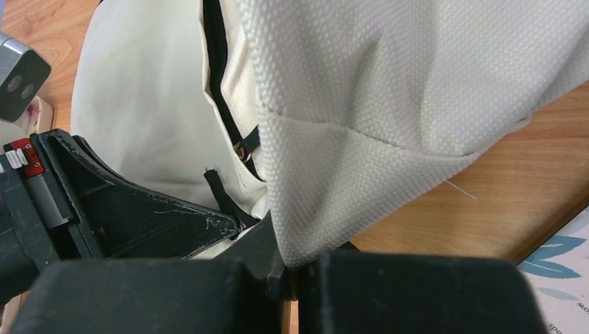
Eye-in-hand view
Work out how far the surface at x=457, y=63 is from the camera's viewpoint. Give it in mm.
86 mm
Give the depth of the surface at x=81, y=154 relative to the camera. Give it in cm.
18.3 cm
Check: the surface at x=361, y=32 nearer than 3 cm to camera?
No
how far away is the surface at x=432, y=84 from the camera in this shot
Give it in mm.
85 mm
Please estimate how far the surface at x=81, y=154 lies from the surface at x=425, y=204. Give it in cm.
19.3 cm
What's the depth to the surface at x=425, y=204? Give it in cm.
18.4 cm
